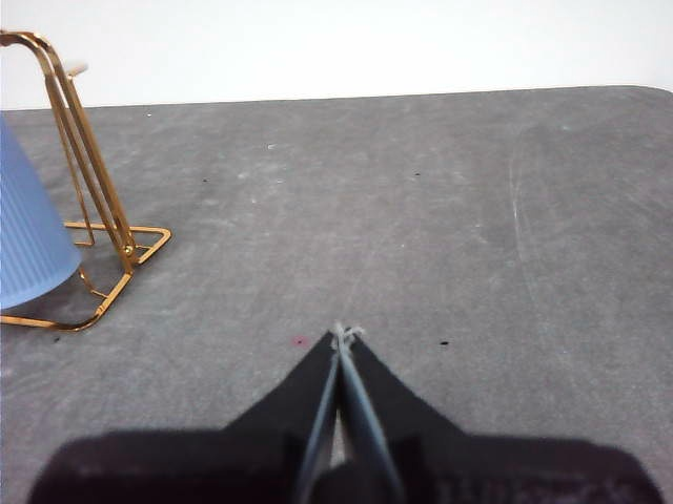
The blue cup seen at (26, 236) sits 10.4in from the camera.
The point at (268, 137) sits 23.4in from the camera.
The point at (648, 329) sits 11.5in from the camera.
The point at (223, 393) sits 10.4in from the camera.
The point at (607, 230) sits 15.1in from the camera.
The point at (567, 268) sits 13.6in from the camera.
